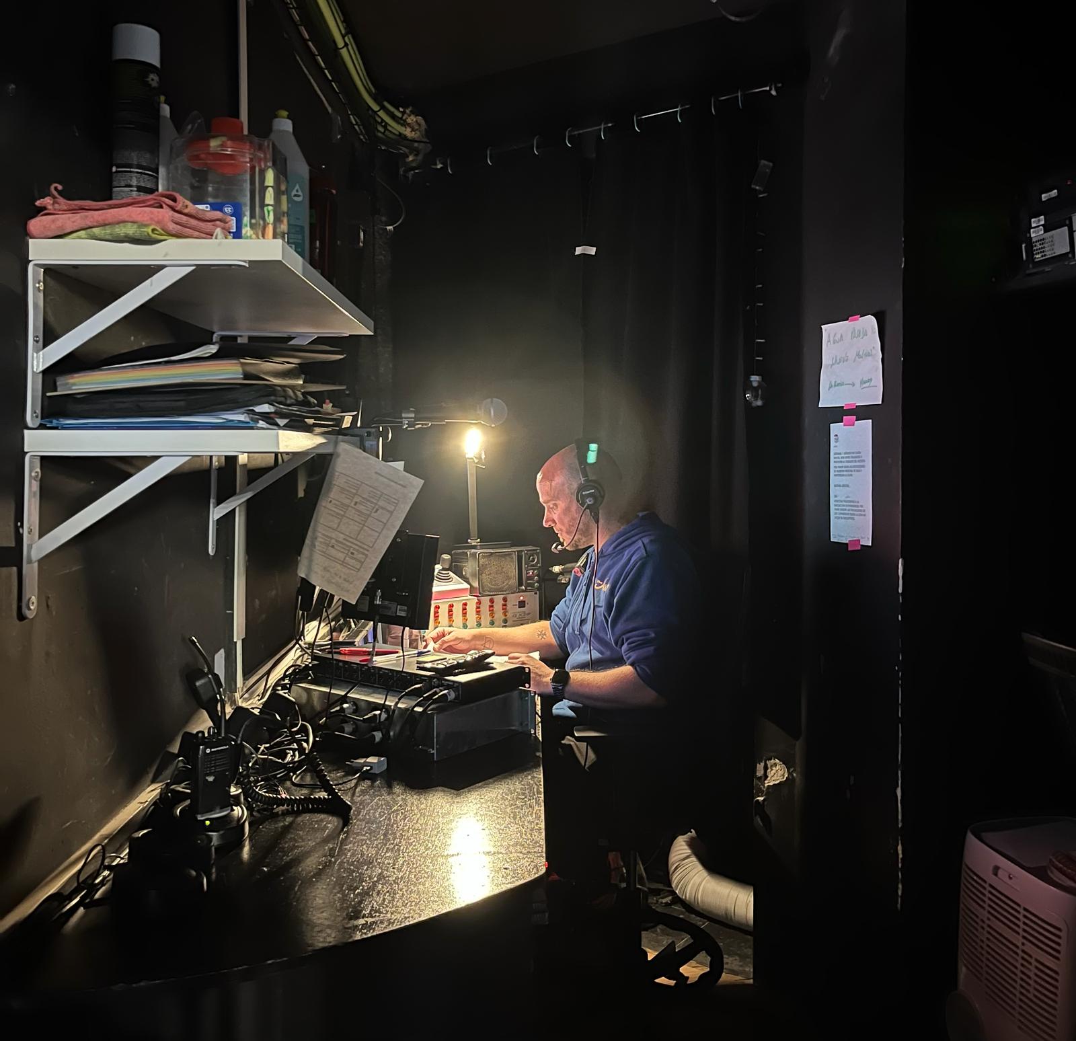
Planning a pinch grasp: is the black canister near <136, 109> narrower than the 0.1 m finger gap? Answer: yes
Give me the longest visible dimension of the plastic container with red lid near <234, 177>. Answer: 0.22 m
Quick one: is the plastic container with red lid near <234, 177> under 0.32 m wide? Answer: yes
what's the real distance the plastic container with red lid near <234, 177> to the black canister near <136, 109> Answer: 0.17 m
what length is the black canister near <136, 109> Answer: 0.26 m
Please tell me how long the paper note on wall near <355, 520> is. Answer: 0.25 m
